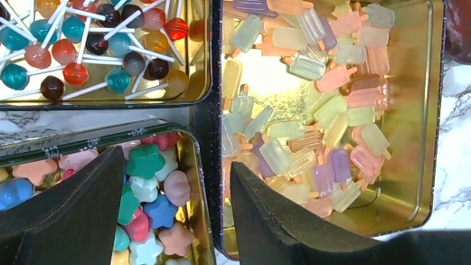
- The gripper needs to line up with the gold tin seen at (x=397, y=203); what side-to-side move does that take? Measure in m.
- 0.175 m to the right, more or less.
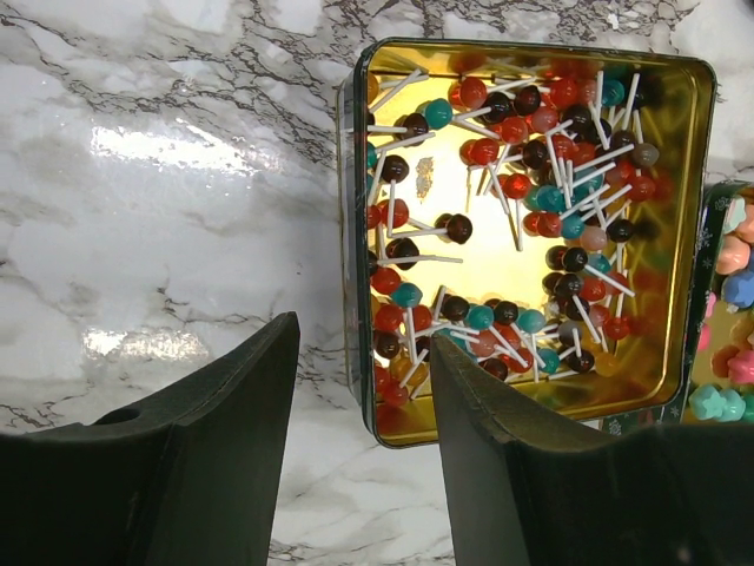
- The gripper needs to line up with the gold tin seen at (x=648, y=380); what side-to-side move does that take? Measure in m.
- 0.157 m to the right, more or less.
